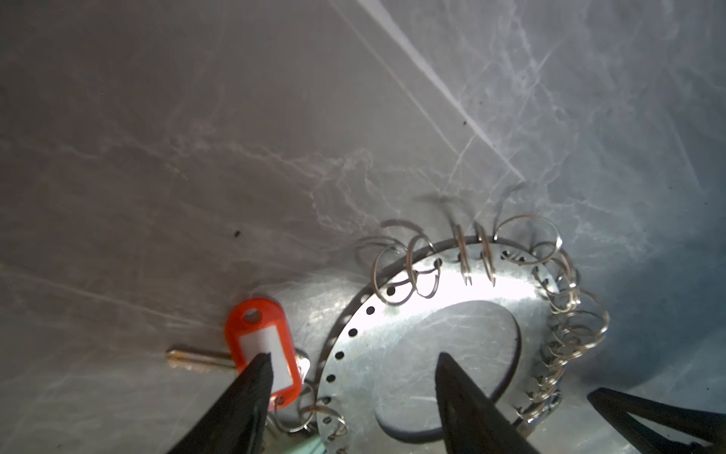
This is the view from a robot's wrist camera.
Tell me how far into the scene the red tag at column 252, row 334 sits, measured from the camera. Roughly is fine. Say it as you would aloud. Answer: Ten centimetres.
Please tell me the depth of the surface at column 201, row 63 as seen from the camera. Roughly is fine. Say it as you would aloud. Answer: Seven centimetres.
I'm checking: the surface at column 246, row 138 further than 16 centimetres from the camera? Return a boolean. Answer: False
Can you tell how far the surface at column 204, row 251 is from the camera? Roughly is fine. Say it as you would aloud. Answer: Nine centimetres.
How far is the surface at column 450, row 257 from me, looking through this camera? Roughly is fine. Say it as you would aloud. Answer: Eleven centimetres.
